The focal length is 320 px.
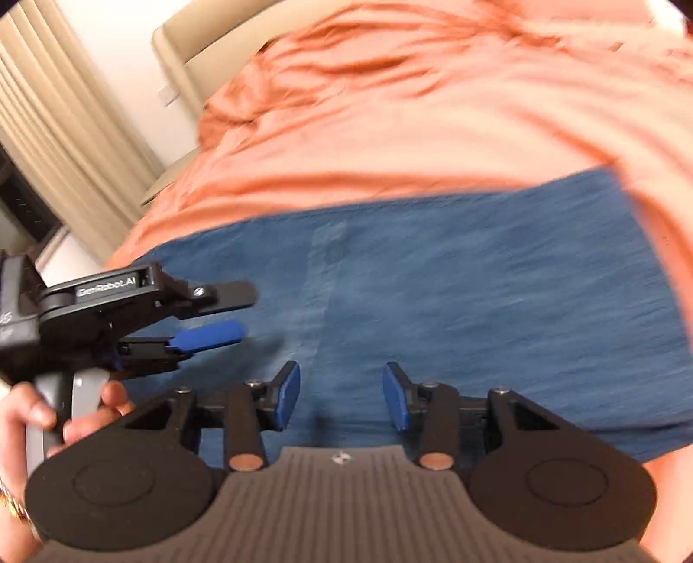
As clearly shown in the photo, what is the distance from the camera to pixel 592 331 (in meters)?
0.146

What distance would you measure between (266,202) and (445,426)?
0.351 m

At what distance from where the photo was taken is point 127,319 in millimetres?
140

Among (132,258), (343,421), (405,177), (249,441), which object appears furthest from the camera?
(132,258)

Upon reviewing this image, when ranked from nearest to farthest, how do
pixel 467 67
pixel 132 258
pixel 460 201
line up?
pixel 460 201 < pixel 467 67 < pixel 132 258

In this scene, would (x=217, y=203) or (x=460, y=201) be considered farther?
(x=217, y=203)

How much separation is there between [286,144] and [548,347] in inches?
18.81

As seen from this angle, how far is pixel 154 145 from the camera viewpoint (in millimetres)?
1359

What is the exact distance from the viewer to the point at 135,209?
1215 mm

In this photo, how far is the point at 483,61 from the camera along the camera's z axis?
1.331ft

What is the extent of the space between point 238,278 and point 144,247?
1.034ft

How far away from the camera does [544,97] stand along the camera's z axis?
0.295 metres

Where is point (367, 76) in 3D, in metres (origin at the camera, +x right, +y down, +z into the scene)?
(0.049, -0.459, 0.578)

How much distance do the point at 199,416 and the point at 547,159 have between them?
12.56 inches

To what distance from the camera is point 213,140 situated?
2.694 feet

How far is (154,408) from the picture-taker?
2.91 inches

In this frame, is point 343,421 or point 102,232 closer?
point 343,421

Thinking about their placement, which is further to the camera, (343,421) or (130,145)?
(130,145)

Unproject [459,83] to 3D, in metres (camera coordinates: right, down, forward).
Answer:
(0.177, -0.322, 0.402)

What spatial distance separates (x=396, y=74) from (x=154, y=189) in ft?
4.026

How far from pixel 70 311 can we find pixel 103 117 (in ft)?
5.353

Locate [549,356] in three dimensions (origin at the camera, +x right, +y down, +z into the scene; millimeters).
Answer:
(114, 35, 152)

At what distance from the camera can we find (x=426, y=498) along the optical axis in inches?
1.81
